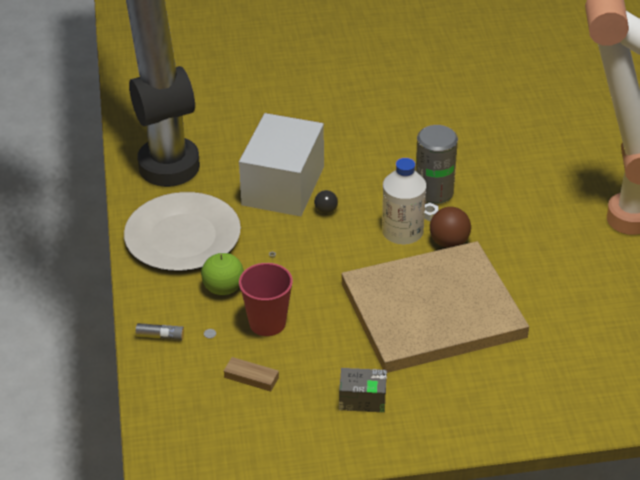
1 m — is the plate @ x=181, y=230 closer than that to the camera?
No.

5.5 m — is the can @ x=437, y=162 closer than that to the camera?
Yes.

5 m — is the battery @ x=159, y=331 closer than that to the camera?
Yes.

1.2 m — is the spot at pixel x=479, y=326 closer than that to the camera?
No.

